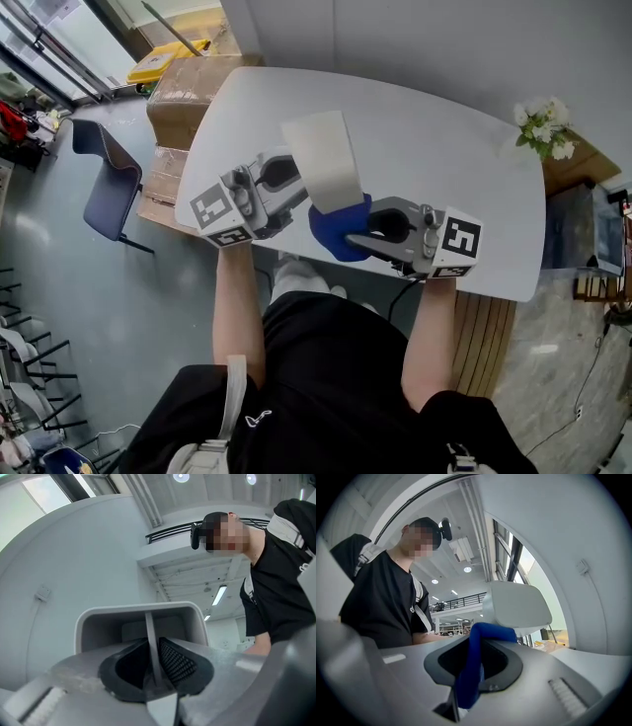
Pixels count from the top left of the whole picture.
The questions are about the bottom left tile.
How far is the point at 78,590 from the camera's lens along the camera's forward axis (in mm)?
489

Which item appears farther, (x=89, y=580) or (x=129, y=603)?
(x=129, y=603)

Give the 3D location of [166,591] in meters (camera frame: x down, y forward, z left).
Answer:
(-0.248, 2.595, -0.261)

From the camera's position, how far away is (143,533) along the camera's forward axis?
6.034 feet

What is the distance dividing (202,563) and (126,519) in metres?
1.719

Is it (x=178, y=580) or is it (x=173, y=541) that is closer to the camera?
(x=173, y=541)

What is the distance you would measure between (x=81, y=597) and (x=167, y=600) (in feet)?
7.756

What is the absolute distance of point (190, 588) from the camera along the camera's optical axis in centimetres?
242.2

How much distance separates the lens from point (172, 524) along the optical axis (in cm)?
232.8

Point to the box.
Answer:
(137,620)

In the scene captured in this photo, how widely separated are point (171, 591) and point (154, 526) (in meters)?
2.340

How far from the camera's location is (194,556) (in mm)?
1556

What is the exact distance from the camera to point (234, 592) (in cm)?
231.4

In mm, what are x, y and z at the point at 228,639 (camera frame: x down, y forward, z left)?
(1870, 3338, -3249)

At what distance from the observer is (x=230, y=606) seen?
121.88 inches

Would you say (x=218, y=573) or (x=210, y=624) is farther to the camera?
(x=210, y=624)

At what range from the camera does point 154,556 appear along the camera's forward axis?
4.313 ft

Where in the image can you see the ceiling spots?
[182, 474]

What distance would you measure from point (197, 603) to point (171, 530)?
252.4 centimetres
